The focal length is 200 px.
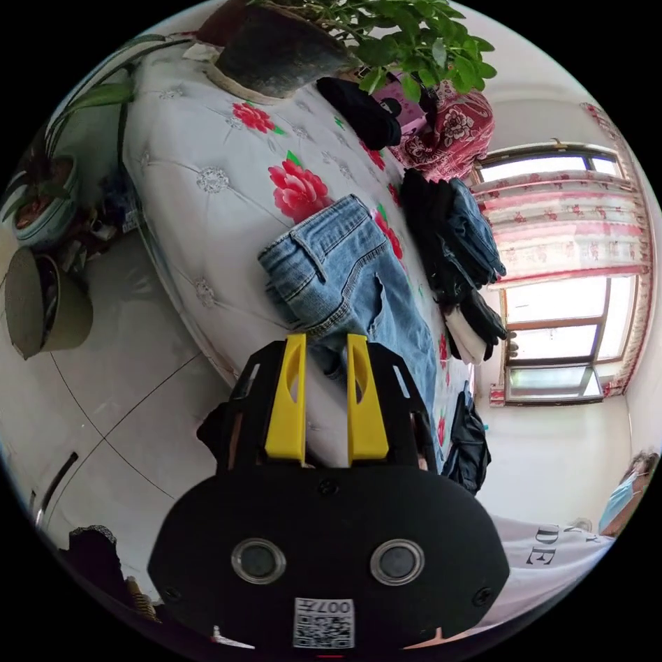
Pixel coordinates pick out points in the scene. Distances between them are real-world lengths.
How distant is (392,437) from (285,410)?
0.139 feet

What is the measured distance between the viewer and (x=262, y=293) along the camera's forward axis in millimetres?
174

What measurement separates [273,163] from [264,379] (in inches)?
9.83

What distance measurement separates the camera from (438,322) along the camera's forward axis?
0.64m

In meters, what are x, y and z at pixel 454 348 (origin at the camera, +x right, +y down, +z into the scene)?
(0.552, 0.077, 0.771)

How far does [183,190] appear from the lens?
0.395 ft

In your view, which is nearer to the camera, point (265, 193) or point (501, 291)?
point (265, 193)

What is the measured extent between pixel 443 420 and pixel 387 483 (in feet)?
2.86

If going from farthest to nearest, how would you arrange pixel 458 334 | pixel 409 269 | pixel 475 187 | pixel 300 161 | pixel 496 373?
pixel 496 373, pixel 475 187, pixel 458 334, pixel 409 269, pixel 300 161

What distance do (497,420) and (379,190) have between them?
279.9 cm

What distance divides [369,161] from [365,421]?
0.55 meters

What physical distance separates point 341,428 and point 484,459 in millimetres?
1282

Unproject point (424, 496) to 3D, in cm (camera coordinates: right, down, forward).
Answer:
(2.7, 4.8, 4.0)

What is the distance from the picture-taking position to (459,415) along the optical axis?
953mm

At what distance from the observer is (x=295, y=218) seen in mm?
203

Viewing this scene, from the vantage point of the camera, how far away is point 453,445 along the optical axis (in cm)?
85.4

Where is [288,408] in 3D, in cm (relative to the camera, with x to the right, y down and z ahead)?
(-1.7, 3.1, 7.4)

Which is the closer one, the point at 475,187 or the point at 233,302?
the point at 233,302

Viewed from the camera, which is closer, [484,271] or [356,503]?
[356,503]

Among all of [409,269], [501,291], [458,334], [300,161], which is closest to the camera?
[300,161]

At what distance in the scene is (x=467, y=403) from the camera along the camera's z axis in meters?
1.17

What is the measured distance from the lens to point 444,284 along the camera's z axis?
21.24 inches

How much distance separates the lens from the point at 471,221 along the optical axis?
1.248 ft
